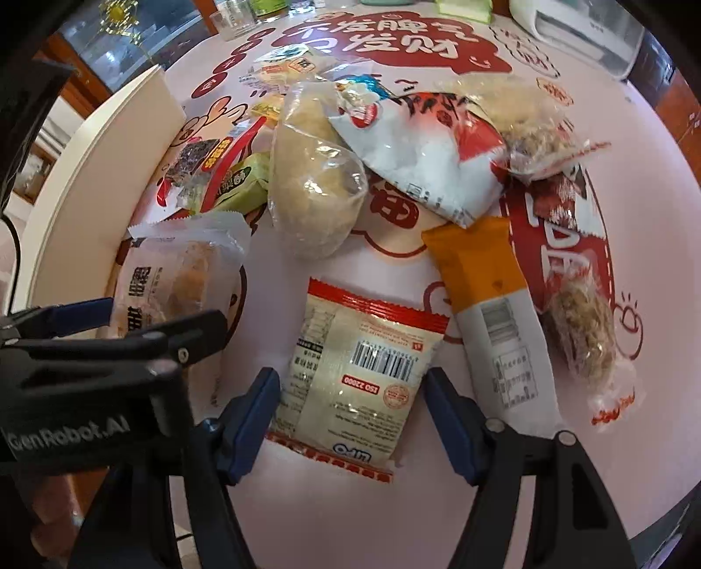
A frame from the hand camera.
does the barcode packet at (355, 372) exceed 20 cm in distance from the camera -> Nope
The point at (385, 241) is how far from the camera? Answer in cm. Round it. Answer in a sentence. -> From where the picture was taken, the point at (385, 241) is about 14 cm away.
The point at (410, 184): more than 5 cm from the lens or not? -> Yep
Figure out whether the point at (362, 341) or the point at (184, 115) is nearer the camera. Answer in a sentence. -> Between the point at (184, 115) and the point at (362, 341), the lens is nearest to the point at (362, 341).
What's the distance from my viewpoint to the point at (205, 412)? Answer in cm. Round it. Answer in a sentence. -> Measured from the camera, the point at (205, 412) is 12 cm away.
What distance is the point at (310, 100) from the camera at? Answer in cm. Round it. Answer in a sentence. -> The z-distance from the camera to the point at (310, 100) is 10 cm.
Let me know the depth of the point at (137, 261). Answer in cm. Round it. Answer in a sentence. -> From the viewpoint of this photo, the point at (137, 261) is 11 cm away.
